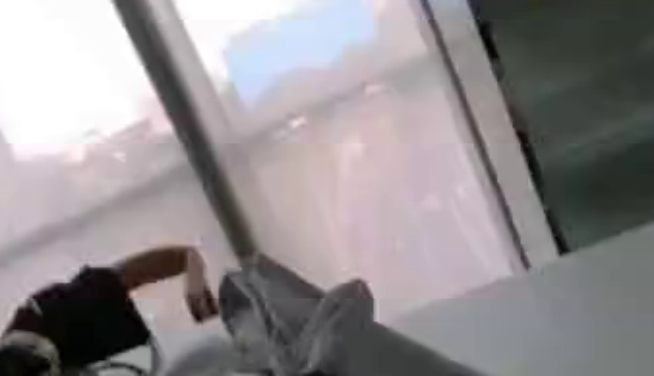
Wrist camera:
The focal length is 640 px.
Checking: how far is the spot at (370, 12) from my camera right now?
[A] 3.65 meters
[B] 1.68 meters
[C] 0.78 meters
B

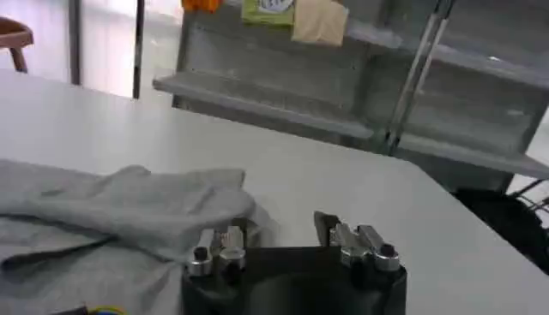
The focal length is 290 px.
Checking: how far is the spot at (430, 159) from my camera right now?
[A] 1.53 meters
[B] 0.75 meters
A

